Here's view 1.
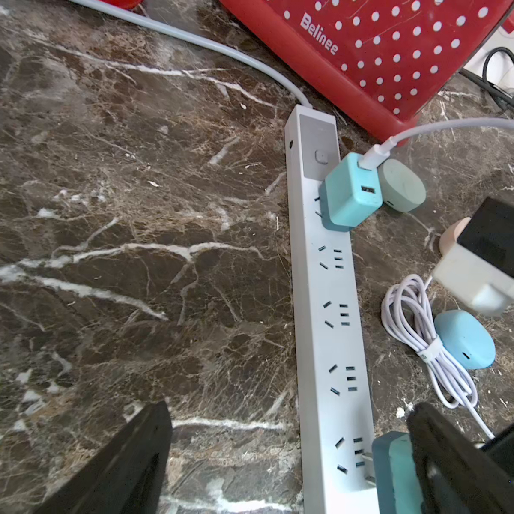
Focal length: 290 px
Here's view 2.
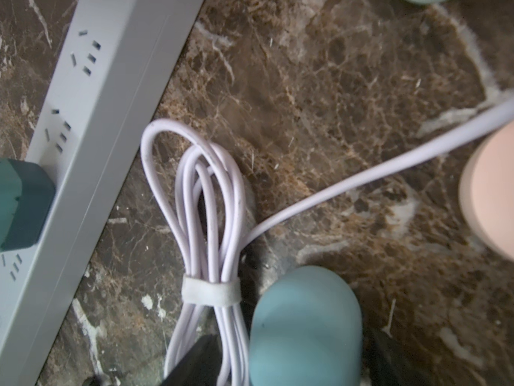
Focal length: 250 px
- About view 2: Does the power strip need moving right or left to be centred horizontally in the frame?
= right
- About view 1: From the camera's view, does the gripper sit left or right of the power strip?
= left
